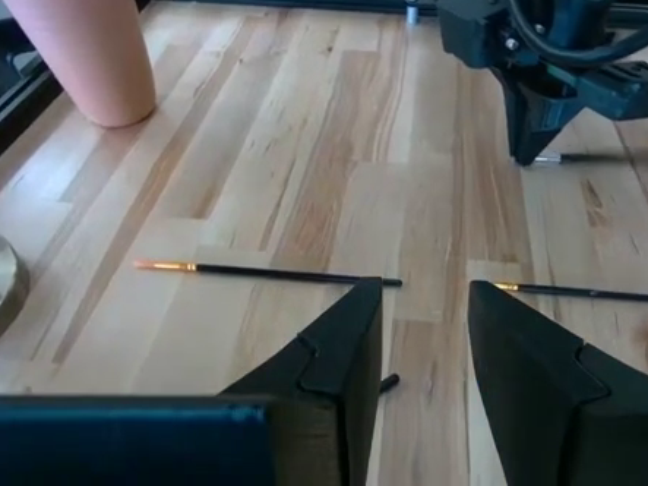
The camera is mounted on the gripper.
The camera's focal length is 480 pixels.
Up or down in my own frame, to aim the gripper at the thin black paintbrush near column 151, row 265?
down

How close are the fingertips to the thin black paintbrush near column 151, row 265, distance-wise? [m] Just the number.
0.252

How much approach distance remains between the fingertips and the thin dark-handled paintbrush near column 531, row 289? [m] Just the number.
0.170

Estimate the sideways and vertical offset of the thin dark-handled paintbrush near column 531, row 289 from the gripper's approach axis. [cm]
8.1 right, then 8.3 down

